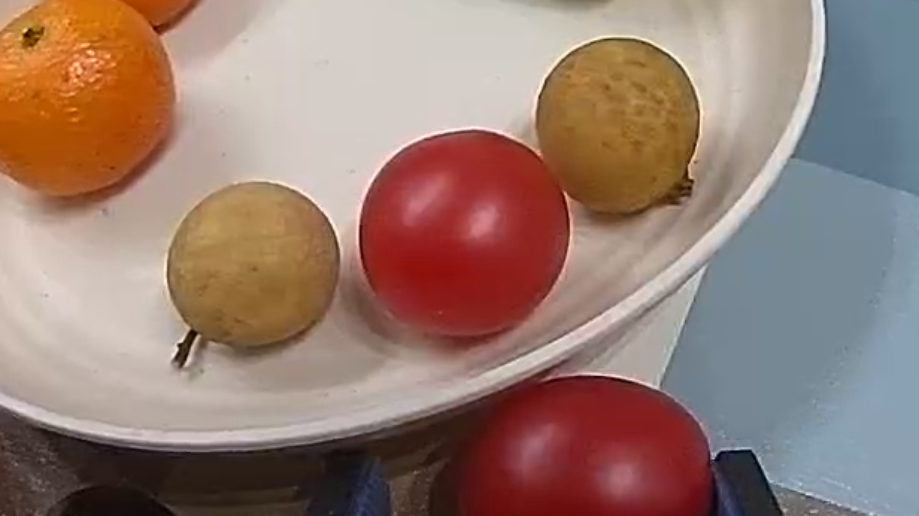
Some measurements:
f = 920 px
I need the brown round fruit @ (615, 106) at the red tomato @ (466, 221). Do I move it left or right in the picture?
Left.

Given a 3 in finger opening, is the red tomato @ (466, 221) narrow enough? Yes or no?
Yes.

Does the brown round fruit @ (615, 106) span less than 3 in in width? Yes or no?
Yes.

The red tomato @ (466, 221) is the goal: which vertical direction on screen gets the brown round fruit @ (615, 106) there?
Down.

